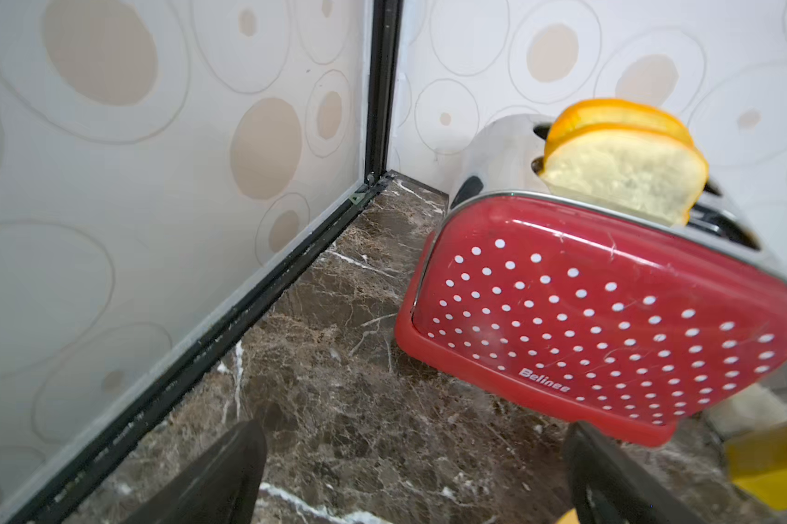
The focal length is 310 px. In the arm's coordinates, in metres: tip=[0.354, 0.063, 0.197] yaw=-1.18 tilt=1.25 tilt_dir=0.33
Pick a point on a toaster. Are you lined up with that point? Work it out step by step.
Toaster: pixel (594, 312)
Going straight down, the gripper lands at: (364, 523)
Offset right in the image ~ 0.133 m
Offset up in the image ~ 0.092 m
Image right, in the arm's axes = (cos(yaw), sin(yaw)) = (cos(-1.18), sin(-1.18)) = (0.381, -0.925)
Image up, in the arm's axes = (-sin(yaw), cos(yaw)) = (0.925, 0.381)
Move = offset right * image right + offset up * image up = 0.133 * (0.381, -0.925) + 0.092 * (0.925, 0.381) = (0.136, -0.088) m
Target = tip + move = (0.354, 0.063) + (0.136, -0.088) = (0.490, -0.025) m
Distance to move = sqrt(0.136**2 + (-0.088)**2) = 0.162 m
Lined up (within 0.02 m)? 0.162 >= 0.02, so no
